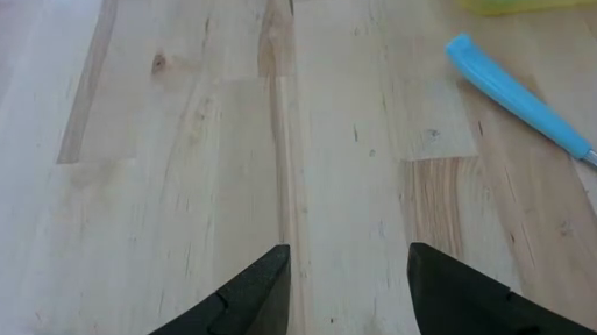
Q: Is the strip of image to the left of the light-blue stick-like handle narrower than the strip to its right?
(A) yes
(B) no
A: B
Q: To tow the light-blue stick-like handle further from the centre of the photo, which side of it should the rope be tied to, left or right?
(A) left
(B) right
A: B
